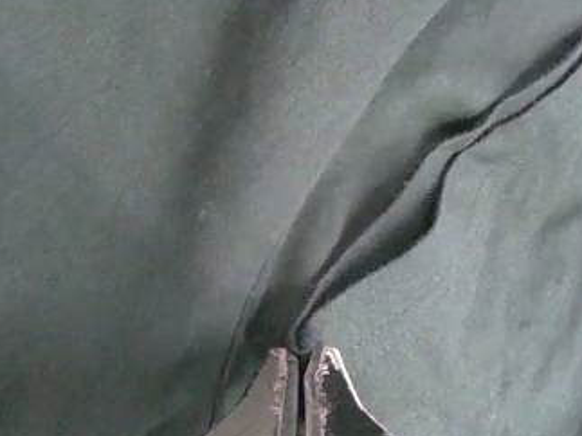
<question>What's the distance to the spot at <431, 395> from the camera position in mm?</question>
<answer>193</answer>
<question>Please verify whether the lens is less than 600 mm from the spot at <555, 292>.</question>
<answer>yep</answer>
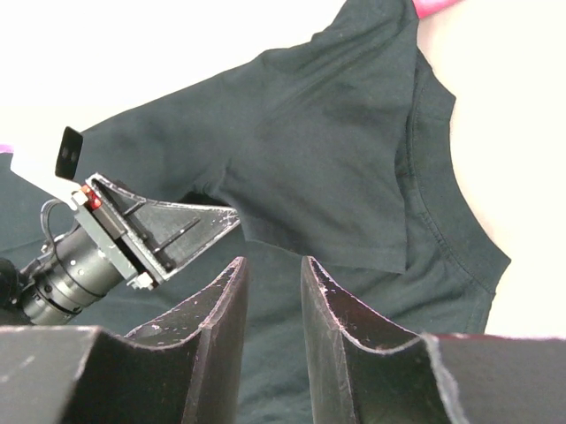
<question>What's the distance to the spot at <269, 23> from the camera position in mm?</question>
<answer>317</answer>
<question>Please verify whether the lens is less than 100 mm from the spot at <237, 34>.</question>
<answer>nope</answer>
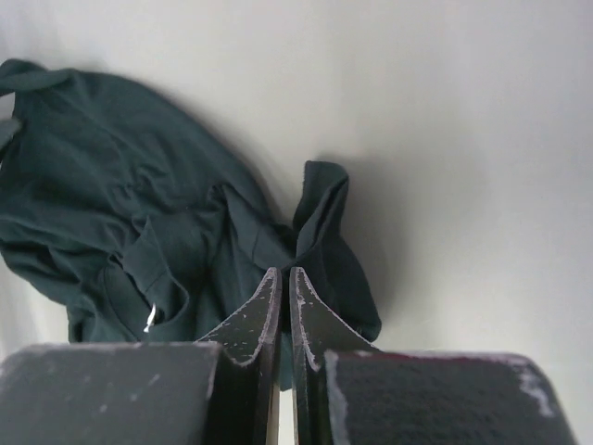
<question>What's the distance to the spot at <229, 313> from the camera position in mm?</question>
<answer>270</answer>
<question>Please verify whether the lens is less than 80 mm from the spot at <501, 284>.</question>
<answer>nope</answer>
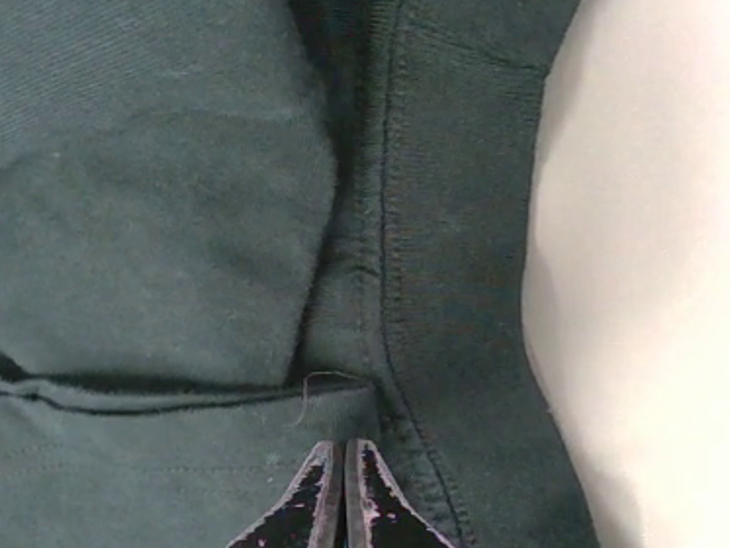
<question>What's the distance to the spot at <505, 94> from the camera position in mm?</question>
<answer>129</answer>
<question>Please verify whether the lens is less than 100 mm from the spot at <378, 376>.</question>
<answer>nope</answer>
